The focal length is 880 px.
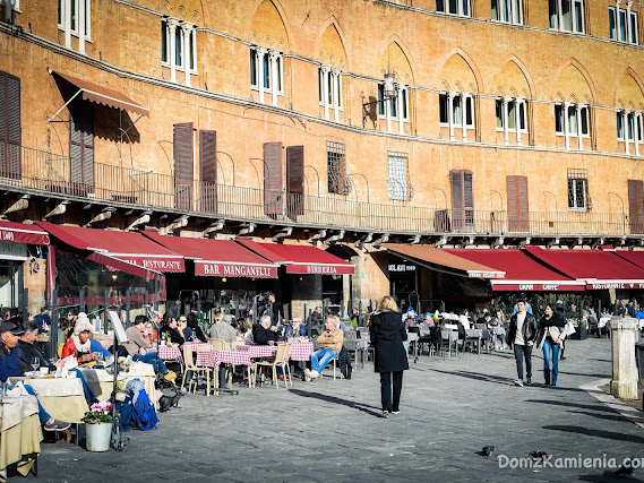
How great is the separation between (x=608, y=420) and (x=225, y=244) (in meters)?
16.5

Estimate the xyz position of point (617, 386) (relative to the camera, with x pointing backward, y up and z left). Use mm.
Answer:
(-14264, -2333, -4757)

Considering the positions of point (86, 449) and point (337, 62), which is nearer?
point (86, 449)

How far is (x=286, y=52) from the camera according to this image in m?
30.2

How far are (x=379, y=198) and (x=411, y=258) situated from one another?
117 inches

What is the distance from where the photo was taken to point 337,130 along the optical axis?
31.8m

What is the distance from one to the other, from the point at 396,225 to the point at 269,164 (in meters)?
6.43

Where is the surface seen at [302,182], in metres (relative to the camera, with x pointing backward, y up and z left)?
(-29.28, 1.95, 0.64)

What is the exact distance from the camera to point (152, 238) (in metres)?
24.1

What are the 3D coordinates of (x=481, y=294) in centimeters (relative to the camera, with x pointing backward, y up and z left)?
(-3409, -205, -615)

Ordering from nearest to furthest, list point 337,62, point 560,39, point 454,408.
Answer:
point 454,408 < point 337,62 < point 560,39

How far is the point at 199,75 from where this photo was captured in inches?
1065

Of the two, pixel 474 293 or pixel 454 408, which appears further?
pixel 474 293

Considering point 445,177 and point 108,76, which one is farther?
point 445,177

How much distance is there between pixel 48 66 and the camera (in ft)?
70.6

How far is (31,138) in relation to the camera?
20938mm

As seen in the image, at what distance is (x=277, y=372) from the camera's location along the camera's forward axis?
695 inches

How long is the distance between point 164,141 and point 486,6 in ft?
56.1

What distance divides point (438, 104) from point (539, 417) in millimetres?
24662

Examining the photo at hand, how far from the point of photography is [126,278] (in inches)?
886

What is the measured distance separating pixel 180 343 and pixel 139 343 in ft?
5.22

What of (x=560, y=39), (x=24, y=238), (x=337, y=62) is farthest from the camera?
(x=560, y=39)

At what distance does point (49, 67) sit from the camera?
21.6 m
